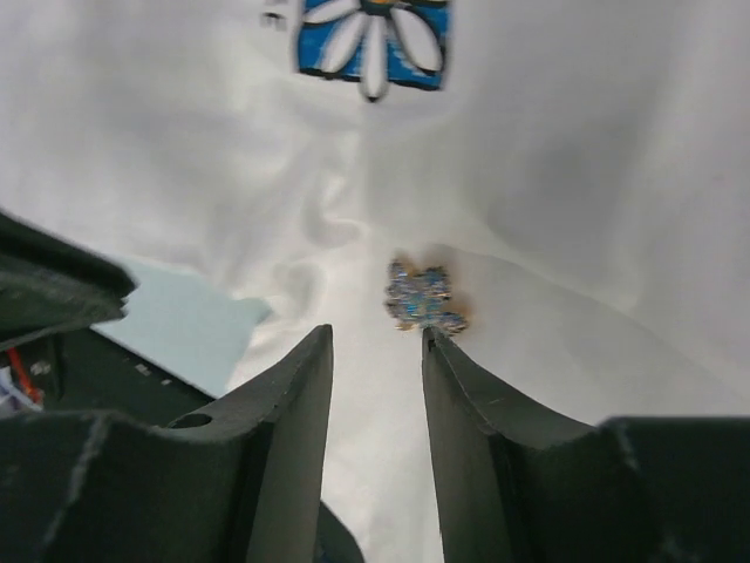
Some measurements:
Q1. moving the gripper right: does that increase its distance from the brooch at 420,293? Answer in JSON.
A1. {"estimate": false}

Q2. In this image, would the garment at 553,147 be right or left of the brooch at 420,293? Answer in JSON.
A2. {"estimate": "right"}

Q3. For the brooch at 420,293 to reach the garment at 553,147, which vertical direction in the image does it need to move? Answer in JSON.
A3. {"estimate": "up"}

